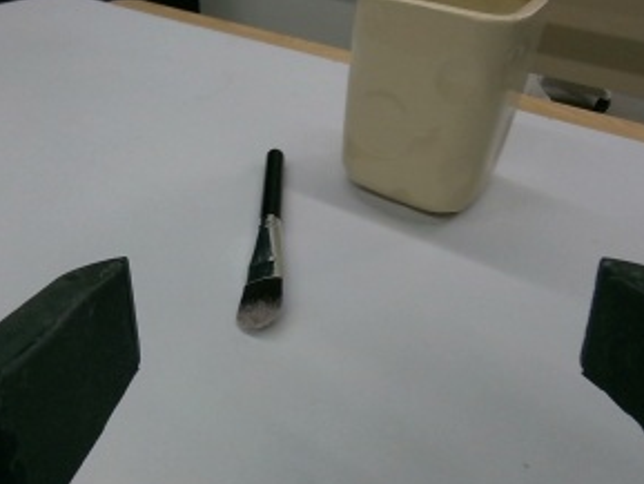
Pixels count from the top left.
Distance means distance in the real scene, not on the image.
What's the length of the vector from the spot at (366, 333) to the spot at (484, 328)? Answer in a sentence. The direct distance between the spot at (366, 333) and the spot at (484, 328) works out to 52 mm.
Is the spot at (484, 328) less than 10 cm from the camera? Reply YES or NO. NO
